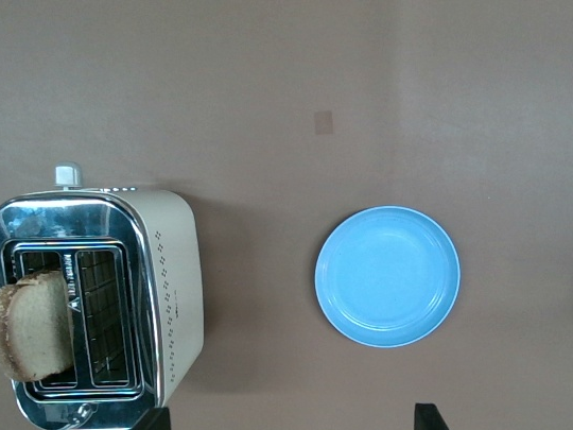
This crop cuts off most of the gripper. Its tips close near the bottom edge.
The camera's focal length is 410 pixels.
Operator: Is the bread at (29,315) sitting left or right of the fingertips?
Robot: I'm going with left.
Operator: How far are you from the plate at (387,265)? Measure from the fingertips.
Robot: It's 42.7 centimetres.
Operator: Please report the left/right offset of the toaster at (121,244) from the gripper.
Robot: Best guess: 17.9 centimetres to the left.
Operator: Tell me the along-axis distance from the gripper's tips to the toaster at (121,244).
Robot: The toaster at (121,244): 22.7 centimetres.
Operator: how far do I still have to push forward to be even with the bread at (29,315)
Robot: 20.8 centimetres in the pointing direction.
